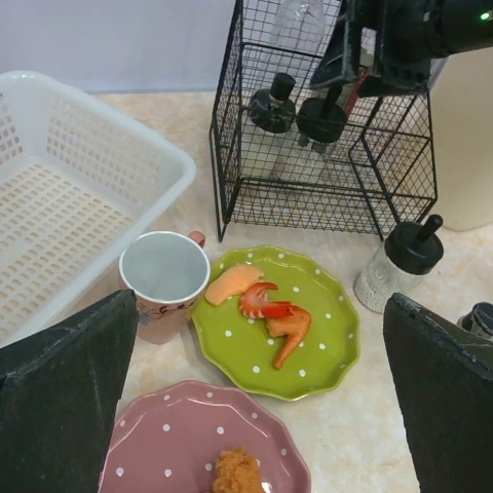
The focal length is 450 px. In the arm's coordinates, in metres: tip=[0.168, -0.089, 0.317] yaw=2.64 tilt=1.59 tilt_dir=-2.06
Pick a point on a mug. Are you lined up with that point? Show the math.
Mug: at (165, 269)
Where the gripper would land if it went straight down: below the picture
Offset right in the picture ≈ -0.037 m
Offset up in the picture ≈ 0.199 m
Picture right, in the arm's axes = (cos(yaw), sin(yaw)) = (cos(2.64), sin(2.64)) = (-0.877, 0.481)
Picture up, in the arm's axes = (-sin(yaw), cos(yaw)) = (-0.481, -0.877)
Move = offset right · picture right + offset up · picture up = -0.037 · (-0.877, 0.481) + 0.199 · (-0.481, -0.877) = (-0.063, -0.192) m
Target = tip + move = (0.168, -0.089) + (-0.063, -0.192) = (0.105, -0.281) m
Length of the move = √((-0.063)² + (-0.192)²) = 0.202 m
Lined up (within 0.02 m)? 0.202 ≥ 0.02, so no
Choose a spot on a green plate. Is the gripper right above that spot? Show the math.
Green plate: at (237, 346)
Where the gripper would land if it went straight down: below the picture
Offset right in the picture ≈ 0.051 m
Offset up in the picture ≈ 0.151 m
Picture right, in the arm's axes = (cos(yaw), sin(yaw)) = (cos(2.64), sin(2.64)) = (-0.877, 0.481)
Picture up, in the arm's axes = (-sin(yaw), cos(yaw)) = (-0.481, -0.877)
Move = offset right · picture right + offset up · picture up = 0.051 · (-0.877, 0.481) + 0.151 · (-0.481, -0.877) = (-0.117, -0.108) m
Target = tip + move = (0.168, -0.089) + (-0.117, -0.108) = (0.051, -0.197) m
Length of the move = √((-0.117)² + (-0.108)²) = 0.159 m
Lined up (within 0.02 m)? 0.159 ≥ 0.02, so no
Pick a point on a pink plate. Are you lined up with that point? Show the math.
Pink plate: at (198, 418)
Where the gripper would land if it went straight down: below the picture
Offset right in the picture ≈ 0.016 m
Offset up in the picture ≈ 0.071 m
Picture right, in the arm's axes = (cos(yaw), sin(yaw)) = (cos(2.64), sin(2.64)) = (-0.877, 0.481)
Picture up, in the arm's axes = (-sin(yaw), cos(yaw)) = (-0.481, -0.877)
Move = offset right · picture right + offset up · picture up = 0.016 · (-0.877, 0.481) + 0.071 · (-0.481, -0.877) = (-0.048, -0.055) m
Target = tip + move = (0.168, -0.089) + (-0.048, -0.055) = (0.120, -0.144) m
Length of the move = √((-0.048)² + (-0.055)²) = 0.073 m
Lined up (within 0.02 m)? 0.073 ≥ 0.02, so no
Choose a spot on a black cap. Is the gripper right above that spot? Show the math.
Black cap: at (413, 245)
Where the gripper would land if it went straight down: below the picture
Offset right in the picture ≈ 0.226 m
Offset up in the picture ≈ 0.244 m
Picture right, in the arm's axes = (cos(yaw), sin(yaw)) = (cos(2.64), sin(2.64)) = (-0.877, 0.481)
Picture up, in the arm's axes = (-sin(yaw), cos(yaw)) = (-0.481, -0.877)
Move = offset right · picture right + offset up · picture up = 0.226 · (-0.877, 0.481) + 0.244 · (-0.481, -0.877) = (-0.316, -0.105) m
Target = tip + move = (0.168, -0.089) + (-0.316, -0.105) = (-0.148, -0.194) m
Length of the move = √((-0.316)² + (-0.105)²) = 0.333 m
Lined up (within 0.02 m)? 0.333 ≥ 0.02, so no
